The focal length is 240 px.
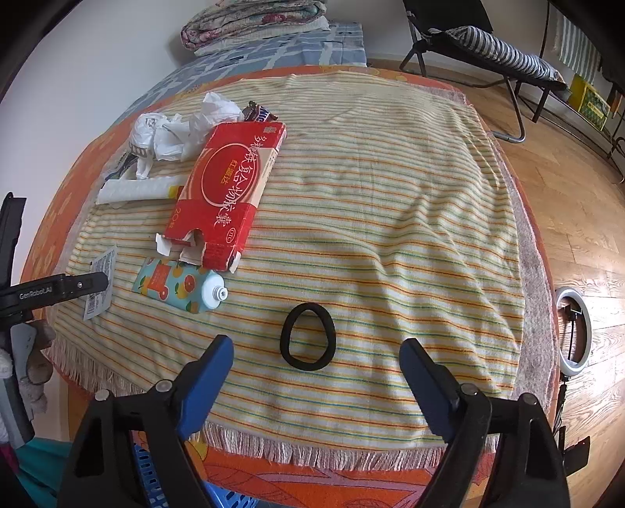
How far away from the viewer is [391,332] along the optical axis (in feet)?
0.47

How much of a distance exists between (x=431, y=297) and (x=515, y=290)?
0.08 meters

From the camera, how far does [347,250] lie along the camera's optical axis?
16.7 cm

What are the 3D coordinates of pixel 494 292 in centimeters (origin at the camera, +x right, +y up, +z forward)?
(13.7, -1.6, 14.5)

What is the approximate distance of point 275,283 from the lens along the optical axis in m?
0.17

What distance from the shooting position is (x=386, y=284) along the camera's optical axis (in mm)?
153

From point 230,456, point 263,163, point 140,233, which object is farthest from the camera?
point 140,233

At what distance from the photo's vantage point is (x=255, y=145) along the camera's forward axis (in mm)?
191

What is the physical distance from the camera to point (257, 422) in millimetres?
134

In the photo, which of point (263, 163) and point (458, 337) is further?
point (263, 163)

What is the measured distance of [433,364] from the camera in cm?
7.9

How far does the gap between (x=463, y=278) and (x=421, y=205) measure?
7.2cm

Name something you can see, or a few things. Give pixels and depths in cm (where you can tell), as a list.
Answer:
- fruit-printed tube (178, 287): 16.6 cm
- blue basket (144, 469)
- red box (229, 192): 17.7 cm
- black hair tie (308, 335)

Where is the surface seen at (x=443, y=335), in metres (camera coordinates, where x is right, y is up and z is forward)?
(0.085, -0.042, 0.139)

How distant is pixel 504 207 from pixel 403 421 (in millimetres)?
216

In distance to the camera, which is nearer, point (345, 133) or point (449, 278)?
point (449, 278)

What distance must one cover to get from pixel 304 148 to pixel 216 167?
90 millimetres

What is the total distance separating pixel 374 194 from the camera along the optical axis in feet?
0.63
